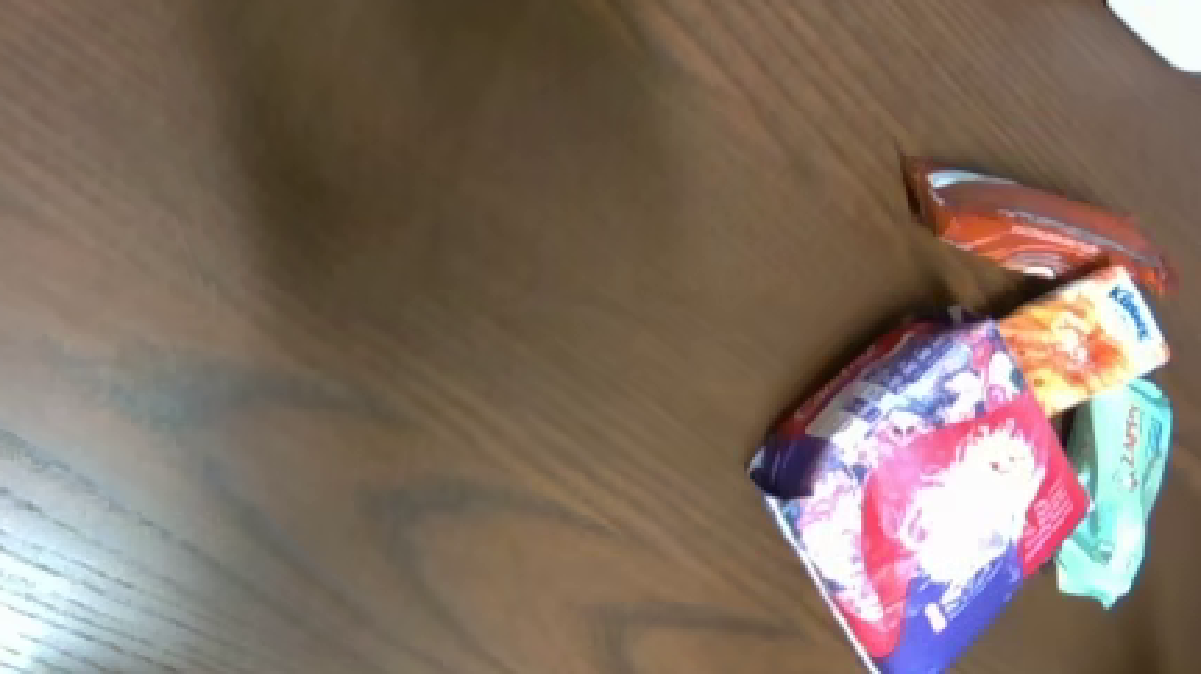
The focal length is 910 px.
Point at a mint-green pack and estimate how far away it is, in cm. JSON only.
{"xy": [1118, 449], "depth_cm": 44.3}
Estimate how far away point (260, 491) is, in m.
0.336
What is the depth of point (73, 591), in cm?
31.6
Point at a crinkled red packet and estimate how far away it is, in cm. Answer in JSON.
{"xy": [1054, 238], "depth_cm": 42.1}
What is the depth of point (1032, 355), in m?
0.429
